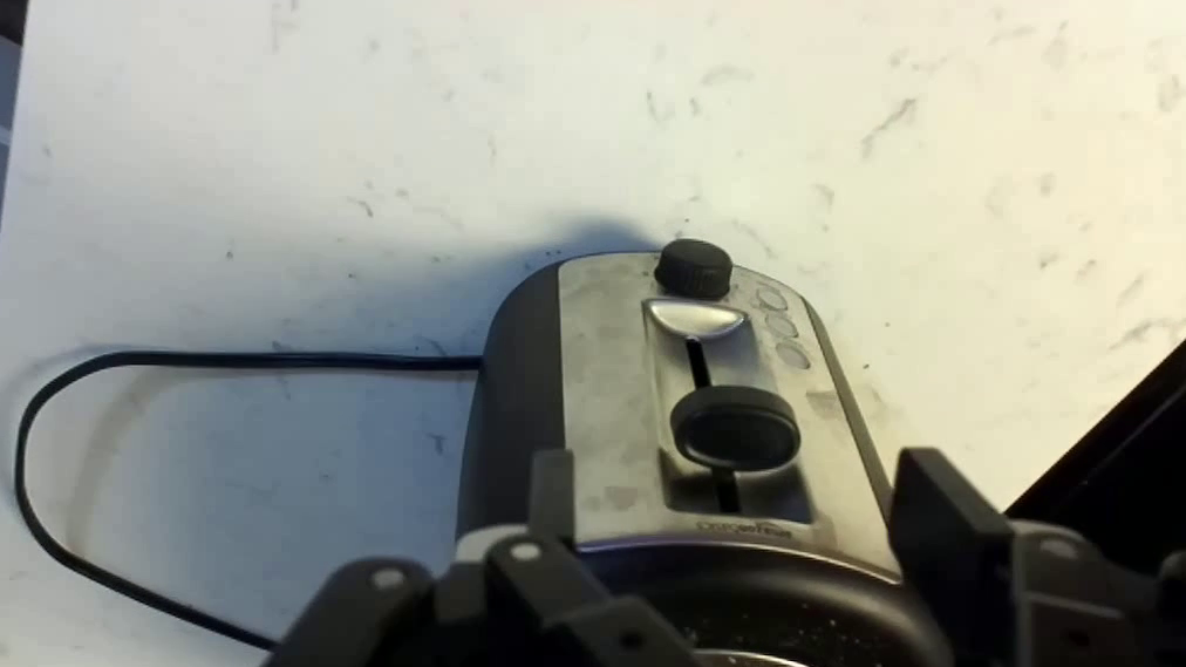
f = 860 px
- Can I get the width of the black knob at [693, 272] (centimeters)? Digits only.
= 2.7
